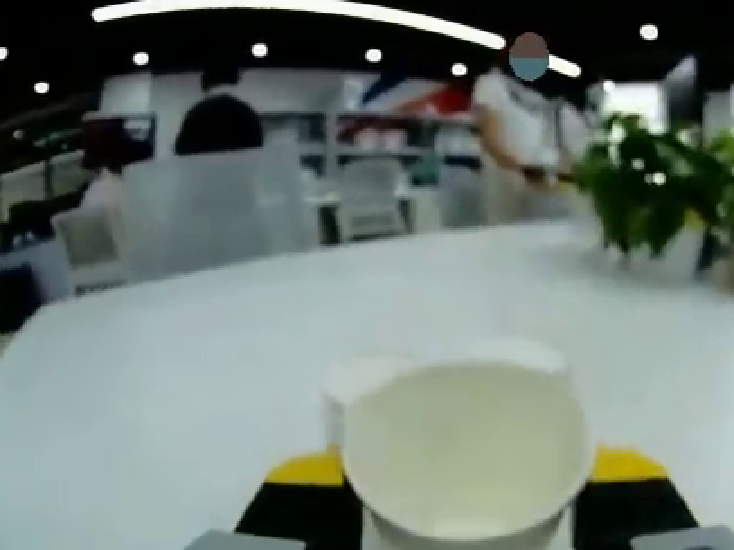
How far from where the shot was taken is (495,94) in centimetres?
137.2

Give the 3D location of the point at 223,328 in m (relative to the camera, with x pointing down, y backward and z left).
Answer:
(0.065, -0.465, 0.186)

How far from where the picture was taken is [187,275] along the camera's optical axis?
75.9 cm

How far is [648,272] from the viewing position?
57.8 cm

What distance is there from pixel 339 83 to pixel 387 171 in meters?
2.94

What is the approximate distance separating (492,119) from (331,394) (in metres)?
1.49

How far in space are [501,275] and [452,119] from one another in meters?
5.71

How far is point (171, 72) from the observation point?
4.09 m

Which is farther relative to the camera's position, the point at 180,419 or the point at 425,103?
the point at 425,103

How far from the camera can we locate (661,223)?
46.9 cm

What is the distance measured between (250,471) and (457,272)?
509 millimetres

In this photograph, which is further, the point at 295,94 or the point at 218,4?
the point at 295,94

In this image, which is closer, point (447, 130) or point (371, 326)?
point (371, 326)

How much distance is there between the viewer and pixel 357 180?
2842 mm

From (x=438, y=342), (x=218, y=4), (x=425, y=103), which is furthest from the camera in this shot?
(x=425, y=103)

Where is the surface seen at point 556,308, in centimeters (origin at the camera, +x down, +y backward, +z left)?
(4.3, -45.3, -24.5)

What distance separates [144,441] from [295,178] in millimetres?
741

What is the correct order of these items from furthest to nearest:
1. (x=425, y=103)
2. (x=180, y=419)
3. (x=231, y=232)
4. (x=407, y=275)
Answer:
1. (x=425, y=103)
2. (x=231, y=232)
3. (x=407, y=275)
4. (x=180, y=419)

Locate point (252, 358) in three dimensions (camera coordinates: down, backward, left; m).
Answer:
(0.084, -0.381, 0.121)

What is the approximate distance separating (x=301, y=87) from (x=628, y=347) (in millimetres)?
5415

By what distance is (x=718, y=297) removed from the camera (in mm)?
419

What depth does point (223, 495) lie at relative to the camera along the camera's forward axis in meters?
0.20

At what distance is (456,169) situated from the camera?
5849 millimetres
